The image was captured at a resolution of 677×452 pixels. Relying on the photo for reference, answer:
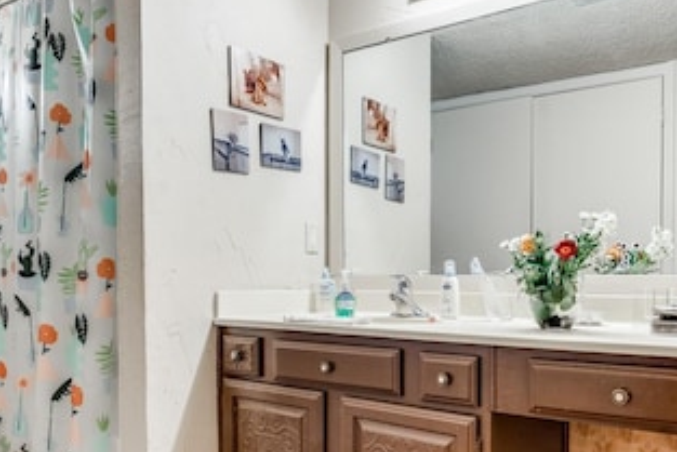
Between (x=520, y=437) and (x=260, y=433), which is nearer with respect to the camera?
(x=520, y=437)

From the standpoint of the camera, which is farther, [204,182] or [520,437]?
[204,182]

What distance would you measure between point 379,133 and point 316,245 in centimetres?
52

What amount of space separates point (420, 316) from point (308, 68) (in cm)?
112

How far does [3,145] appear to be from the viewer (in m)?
2.82

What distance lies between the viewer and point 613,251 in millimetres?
1957

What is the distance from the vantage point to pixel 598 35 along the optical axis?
2.09 m

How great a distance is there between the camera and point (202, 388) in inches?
88.1

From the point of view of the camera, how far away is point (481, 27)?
2317mm

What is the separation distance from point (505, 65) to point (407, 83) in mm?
409

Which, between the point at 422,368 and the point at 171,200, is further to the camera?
the point at 171,200

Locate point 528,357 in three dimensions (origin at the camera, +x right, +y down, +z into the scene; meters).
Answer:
(0.48, 0.33, 1.53)

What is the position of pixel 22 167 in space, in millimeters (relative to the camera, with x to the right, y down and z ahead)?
(-1206, -209, 2657)

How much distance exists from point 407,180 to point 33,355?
5.34 feet

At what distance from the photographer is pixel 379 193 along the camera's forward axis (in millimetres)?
2627

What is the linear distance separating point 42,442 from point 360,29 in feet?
6.63

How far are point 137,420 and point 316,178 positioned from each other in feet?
3.79

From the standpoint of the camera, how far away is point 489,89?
2.34m

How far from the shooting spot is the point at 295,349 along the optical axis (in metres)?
2.03

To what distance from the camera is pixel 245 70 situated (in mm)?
2414

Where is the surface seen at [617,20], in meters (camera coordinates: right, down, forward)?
(0.90, -0.65, 2.04)
